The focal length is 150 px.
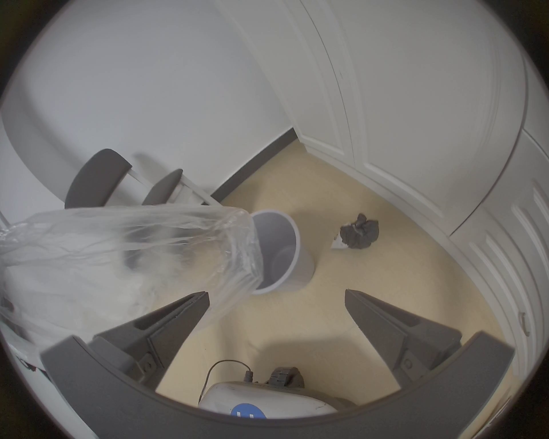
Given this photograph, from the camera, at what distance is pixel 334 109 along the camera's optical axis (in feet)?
1.211

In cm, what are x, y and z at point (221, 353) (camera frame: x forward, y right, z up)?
(48.6, -23.3, -57.9)

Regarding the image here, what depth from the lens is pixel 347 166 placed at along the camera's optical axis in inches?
22.66

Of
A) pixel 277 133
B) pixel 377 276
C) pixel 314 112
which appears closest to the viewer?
pixel 377 276

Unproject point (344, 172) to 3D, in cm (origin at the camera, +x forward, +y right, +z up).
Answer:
(63.9, 33.1, 22.4)

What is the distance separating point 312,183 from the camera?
70.4 cm

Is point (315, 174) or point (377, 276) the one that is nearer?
point (377, 276)

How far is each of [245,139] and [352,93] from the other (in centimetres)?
69.8

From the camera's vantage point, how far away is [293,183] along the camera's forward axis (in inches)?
30.03

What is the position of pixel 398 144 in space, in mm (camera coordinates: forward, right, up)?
(266, 299, 184)

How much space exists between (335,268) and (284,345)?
322 mm

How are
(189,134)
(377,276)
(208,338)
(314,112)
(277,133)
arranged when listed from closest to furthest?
(377,276) → (314,112) → (208,338) → (189,134) → (277,133)

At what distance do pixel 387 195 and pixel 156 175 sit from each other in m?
1.153

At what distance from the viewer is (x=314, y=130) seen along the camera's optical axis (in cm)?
56.8

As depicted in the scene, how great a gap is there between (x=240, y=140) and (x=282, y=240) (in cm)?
66.4

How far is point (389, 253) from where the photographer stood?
40.4 cm

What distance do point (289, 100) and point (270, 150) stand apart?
0.432 meters

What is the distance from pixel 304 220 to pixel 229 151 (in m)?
0.621

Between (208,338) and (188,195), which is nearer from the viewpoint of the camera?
(188,195)

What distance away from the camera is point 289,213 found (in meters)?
0.679

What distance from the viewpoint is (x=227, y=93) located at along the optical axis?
614 mm

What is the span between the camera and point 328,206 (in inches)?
23.58

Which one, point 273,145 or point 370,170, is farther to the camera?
point 273,145
